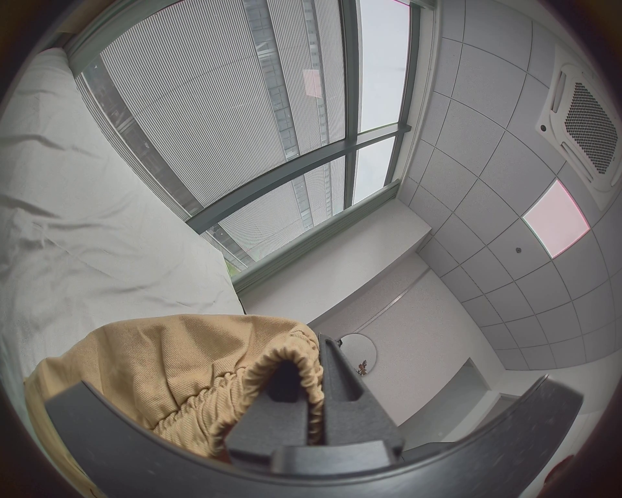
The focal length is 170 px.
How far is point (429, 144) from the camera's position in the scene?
1.561 m

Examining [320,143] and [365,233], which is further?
[365,233]

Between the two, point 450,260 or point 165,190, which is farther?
point 450,260

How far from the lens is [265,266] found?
194.6 centimetres

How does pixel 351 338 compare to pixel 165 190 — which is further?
pixel 351 338

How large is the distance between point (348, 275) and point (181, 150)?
209.5 cm

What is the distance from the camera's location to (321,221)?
7.208 ft

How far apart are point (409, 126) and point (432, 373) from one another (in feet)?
12.091

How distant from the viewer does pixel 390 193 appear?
8.025ft

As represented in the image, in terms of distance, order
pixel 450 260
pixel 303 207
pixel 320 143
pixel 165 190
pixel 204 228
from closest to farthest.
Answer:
pixel 165 190 < pixel 204 228 < pixel 320 143 < pixel 303 207 < pixel 450 260

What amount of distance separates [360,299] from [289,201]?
6.320ft

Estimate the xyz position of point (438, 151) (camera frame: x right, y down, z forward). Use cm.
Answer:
(151.0, -116.2, 150.5)

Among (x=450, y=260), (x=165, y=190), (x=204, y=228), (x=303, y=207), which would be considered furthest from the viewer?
(x=450, y=260)

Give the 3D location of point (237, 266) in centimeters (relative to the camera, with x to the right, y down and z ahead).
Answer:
(-86.7, 20.5, 187.9)

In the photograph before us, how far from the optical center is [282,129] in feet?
3.675

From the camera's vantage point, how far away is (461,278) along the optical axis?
7.107ft

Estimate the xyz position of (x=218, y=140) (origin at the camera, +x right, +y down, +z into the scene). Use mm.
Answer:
(-629, -744, 922)

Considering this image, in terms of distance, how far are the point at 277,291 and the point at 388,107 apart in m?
2.588

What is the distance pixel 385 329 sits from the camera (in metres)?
2.395

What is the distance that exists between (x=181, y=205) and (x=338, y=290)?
187.4 cm

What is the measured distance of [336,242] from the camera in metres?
2.334

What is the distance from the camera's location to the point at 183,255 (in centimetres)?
81.4

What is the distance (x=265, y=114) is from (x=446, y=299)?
12.009 feet
